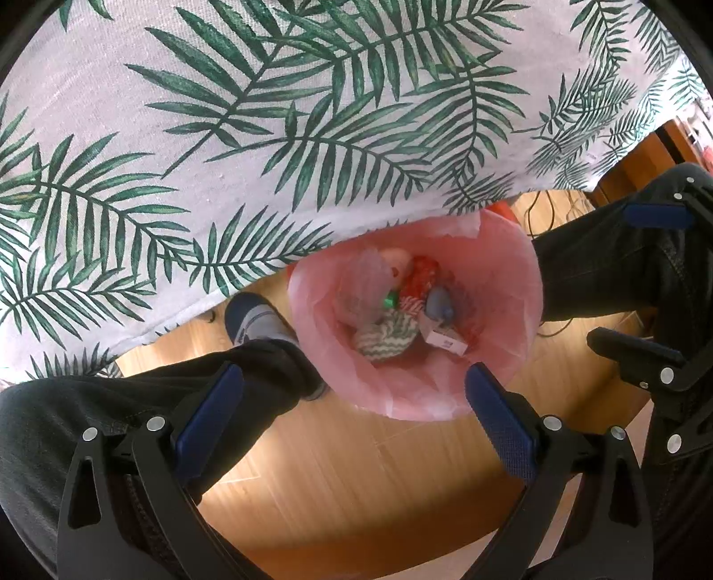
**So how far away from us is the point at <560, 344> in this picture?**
about 58.5 cm

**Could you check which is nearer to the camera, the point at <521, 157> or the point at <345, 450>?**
the point at <521, 157>

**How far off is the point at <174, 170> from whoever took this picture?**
about 10.5 cm

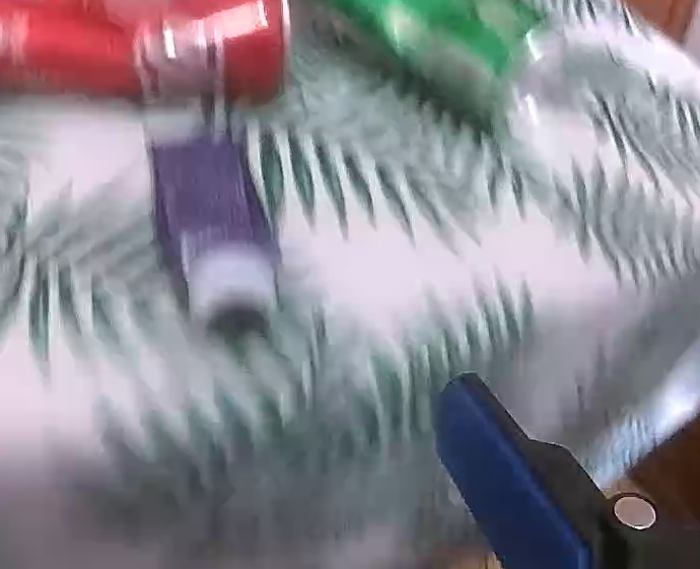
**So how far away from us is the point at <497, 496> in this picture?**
about 10.1 cm

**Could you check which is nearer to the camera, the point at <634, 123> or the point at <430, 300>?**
the point at <430, 300>

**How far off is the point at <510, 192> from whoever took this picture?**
about 25.1 cm

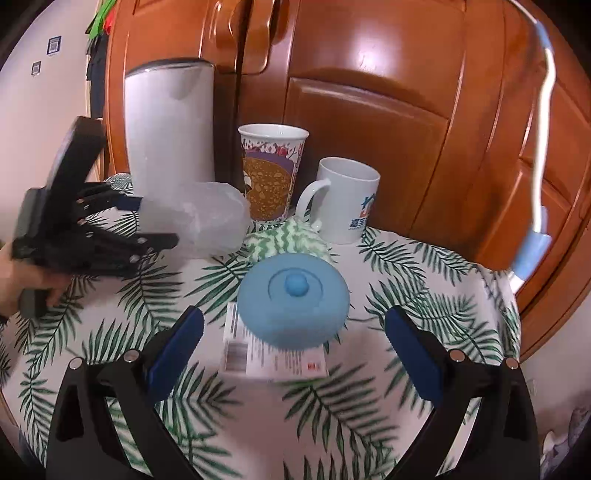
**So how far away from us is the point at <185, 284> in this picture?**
about 21.6 cm

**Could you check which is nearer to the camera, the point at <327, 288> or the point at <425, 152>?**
the point at <327, 288>

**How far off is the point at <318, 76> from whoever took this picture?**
about 24.5 cm

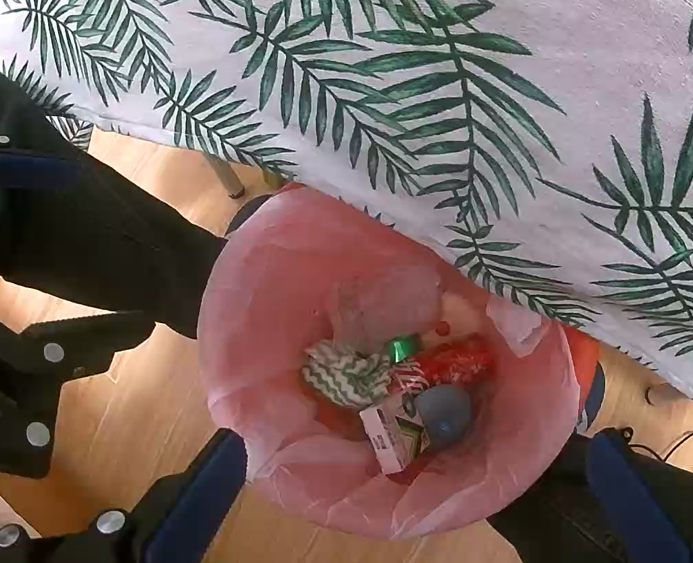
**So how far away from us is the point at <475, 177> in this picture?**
about 19.1 cm

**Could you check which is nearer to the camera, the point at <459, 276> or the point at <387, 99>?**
the point at <387, 99>

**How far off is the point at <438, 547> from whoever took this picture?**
about 51.6 cm

